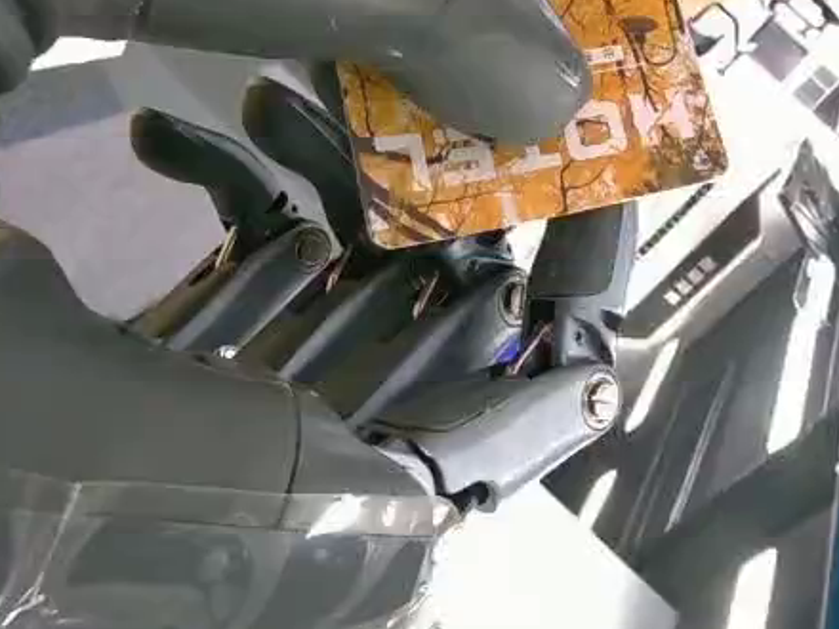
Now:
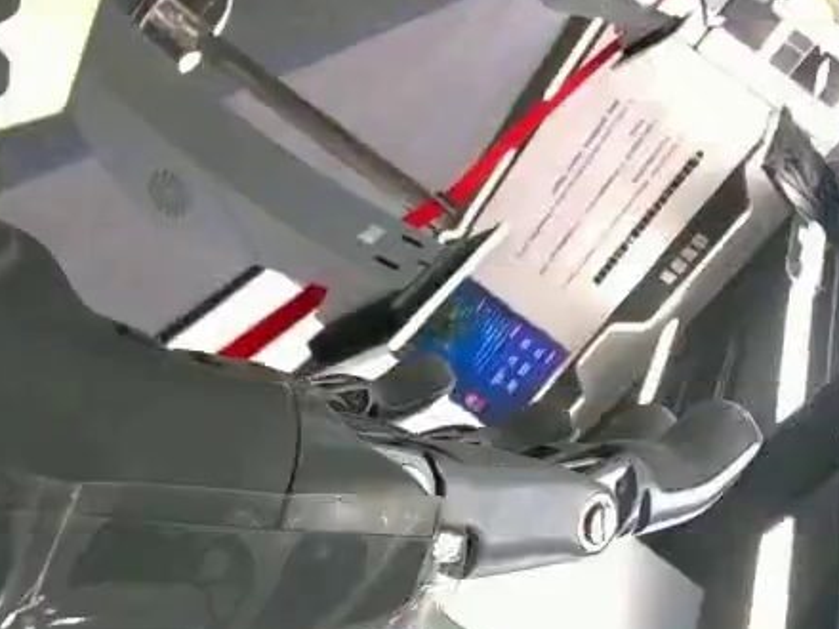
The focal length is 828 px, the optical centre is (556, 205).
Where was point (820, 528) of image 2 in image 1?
[801, 564]
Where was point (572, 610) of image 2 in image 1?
[546, 619]
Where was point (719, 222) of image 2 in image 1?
[730, 246]
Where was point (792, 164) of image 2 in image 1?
[808, 196]
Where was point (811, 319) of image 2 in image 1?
[813, 352]
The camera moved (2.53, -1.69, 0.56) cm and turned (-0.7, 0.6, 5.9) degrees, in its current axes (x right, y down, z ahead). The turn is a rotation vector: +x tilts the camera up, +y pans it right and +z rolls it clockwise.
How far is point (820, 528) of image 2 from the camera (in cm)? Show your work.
Same point in image 1: (801, 564)
Lens distortion: small
With the camera's turn undone = (801, 564) rotated by (0.7, -0.6, -5.9) degrees = (825, 525)
Disparity in x = 825 - 820 = 5 px, too small to triangulate
Depth ~ 297.2 cm
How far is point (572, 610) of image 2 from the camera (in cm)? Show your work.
Same point in image 1: (546, 619)
Lens distortion: small
With the camera's turn undone = (546, 619) rotated by (0.7, -0.6, -5.9) degrees = (579, 606)
Disparity in x = 579 - 572 = 7 px, too small to triangulate
Depth ~ 333.0 cm
